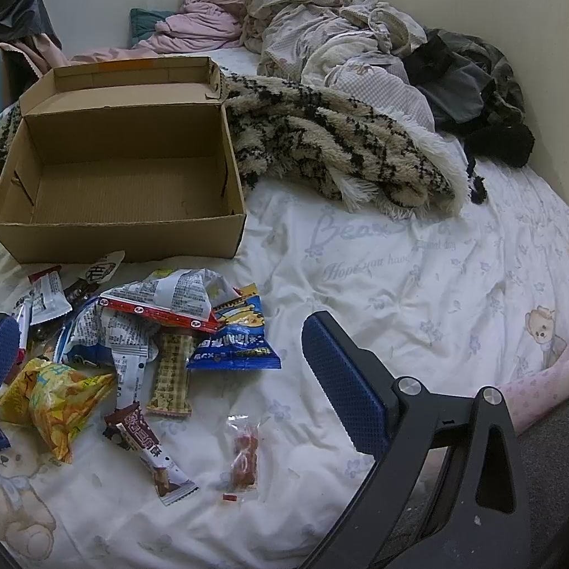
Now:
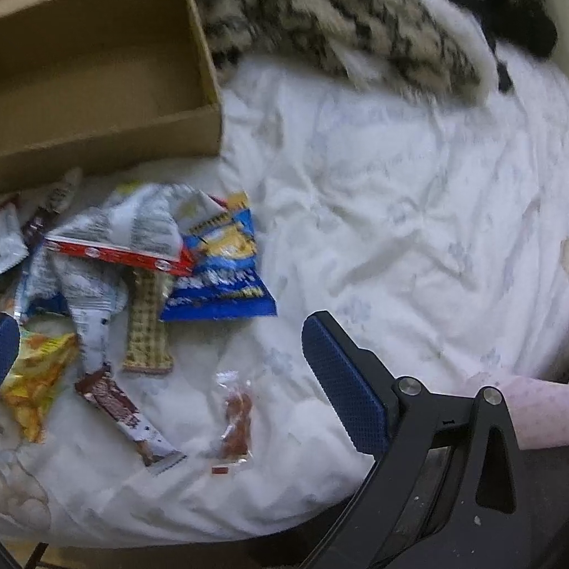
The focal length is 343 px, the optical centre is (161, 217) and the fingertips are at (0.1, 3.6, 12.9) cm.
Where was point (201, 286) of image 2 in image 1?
[221, 345]
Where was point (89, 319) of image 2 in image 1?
[127, 362]
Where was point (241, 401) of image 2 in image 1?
[249, 438]
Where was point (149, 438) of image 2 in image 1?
[168, 466]
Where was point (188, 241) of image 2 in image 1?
[213, 312]
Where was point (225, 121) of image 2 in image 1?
[244, 229]
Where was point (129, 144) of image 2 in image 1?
[163, 239]
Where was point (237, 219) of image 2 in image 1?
[249, 302]
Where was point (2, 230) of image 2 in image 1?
[47, 289]
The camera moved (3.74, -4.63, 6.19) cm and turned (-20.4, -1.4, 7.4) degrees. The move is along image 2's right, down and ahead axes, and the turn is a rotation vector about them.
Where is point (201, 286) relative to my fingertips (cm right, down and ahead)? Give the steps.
Same point in image 1: (221, 345)
Lens distortion: too large to triangulate
Depth ≈ 22.5 cm
Right of the camera = (x − centre x) × depth ÷ focal length = (201 − 161) × 22.5 ÷ 343 = 2.6 cm
Down from the camera = (y − centre y) × depth ÷ focal length = (286 − 217) × 22.5 ÷ 343 = 4.5 cm
Offset = (right, down, depth) − fingertips = (2.6, 4.5, 22.5) − (0.1, 3.6, 12.9) = (2.5, 0.9, 9.6) cm
Between the fingers? no
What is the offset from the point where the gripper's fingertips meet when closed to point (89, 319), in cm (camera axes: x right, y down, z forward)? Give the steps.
Same point in image 1: (127, 362)
Lens distortion: too large to triangulate
Depth ≈ 21.8 cm
Right of the camera ≈ -4.8 cm
Down from the camera ≈ 6.8 cm
Offset = (right, down, depth) − fingertips = (-4.8, 6.8, 21.8) − (0.1, 3.6, 12.9) = (-4.9, 3.2, 8.9) cm
Between the fingers? no
